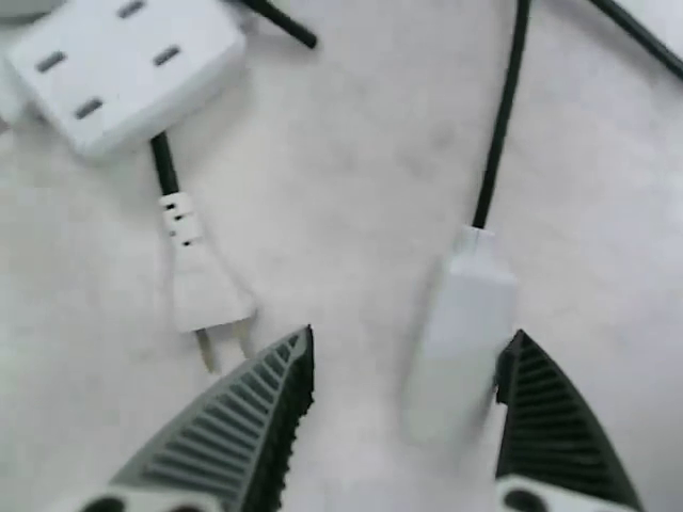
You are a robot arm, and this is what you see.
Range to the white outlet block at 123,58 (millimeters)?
111 mm from the camera.
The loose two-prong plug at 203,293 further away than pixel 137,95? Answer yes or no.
Yes
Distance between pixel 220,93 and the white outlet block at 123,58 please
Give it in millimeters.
About 28 mm apart.
